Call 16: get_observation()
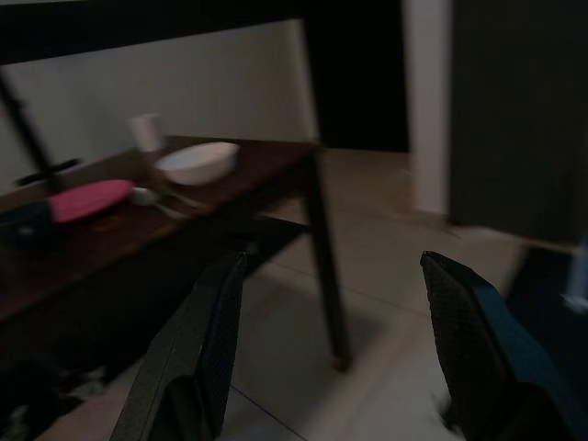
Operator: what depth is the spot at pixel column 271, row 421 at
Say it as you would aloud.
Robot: nine hundred eighty-three millimetres
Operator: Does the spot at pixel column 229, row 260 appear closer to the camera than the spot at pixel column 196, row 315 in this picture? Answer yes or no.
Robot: no
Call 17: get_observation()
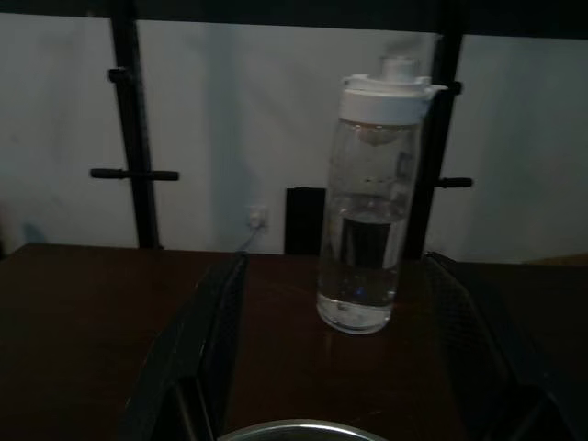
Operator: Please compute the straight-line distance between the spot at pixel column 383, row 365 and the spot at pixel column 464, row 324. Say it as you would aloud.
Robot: two hundred forty-seven millimetres
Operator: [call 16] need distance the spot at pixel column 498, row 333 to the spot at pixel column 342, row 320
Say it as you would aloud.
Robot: nine hundred seventy-nine millimetres
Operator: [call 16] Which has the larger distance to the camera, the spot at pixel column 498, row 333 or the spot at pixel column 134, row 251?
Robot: the spot at pixel column 134, row 251
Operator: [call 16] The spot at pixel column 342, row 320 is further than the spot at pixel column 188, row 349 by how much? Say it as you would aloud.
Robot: nine hundred forty-four millimetres
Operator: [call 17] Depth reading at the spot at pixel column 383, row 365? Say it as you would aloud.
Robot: three hundred seven millimetres
